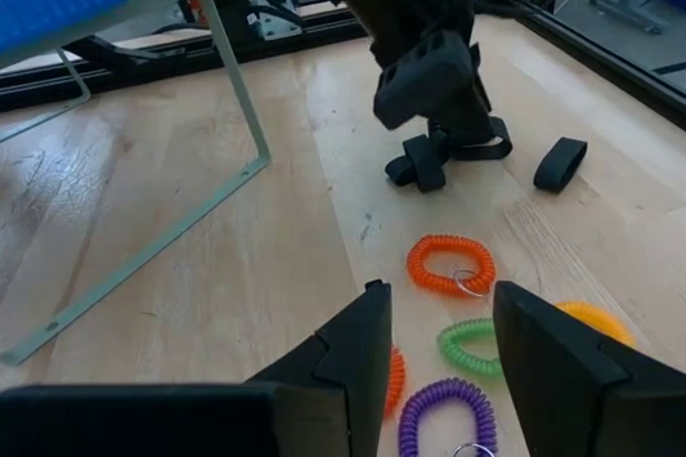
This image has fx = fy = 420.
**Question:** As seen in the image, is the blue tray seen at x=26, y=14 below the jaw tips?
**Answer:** no

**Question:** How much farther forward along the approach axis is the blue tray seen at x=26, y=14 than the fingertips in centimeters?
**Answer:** 11.2 cm

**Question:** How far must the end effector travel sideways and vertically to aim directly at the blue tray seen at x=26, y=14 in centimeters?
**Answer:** 18.1 cm left / 8.1 cm up

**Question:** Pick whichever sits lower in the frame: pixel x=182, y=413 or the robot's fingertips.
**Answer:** pixel x=182, y=413

